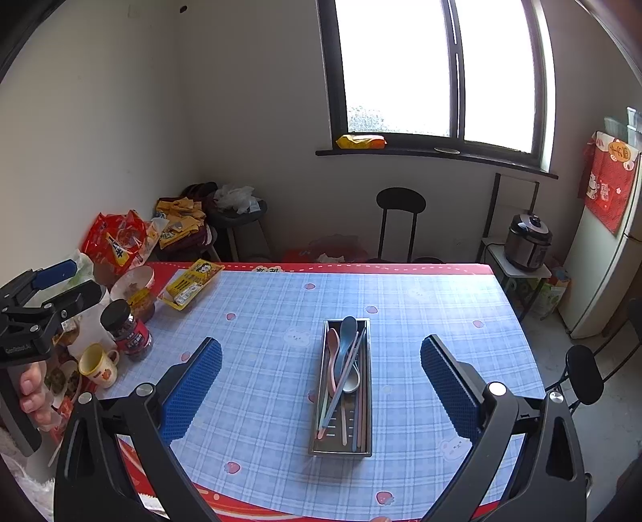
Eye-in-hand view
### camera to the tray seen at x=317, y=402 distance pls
37.3 centimeters.

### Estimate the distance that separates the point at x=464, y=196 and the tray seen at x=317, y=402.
134.6 centimeters.

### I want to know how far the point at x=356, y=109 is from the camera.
114.7 centimeters.

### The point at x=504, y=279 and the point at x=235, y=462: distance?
145.3 centimeters.

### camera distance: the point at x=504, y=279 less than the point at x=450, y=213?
Yes.

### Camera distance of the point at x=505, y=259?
112.4 centimeters.

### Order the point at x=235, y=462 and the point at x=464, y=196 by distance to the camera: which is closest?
The point at x=235, y=462.

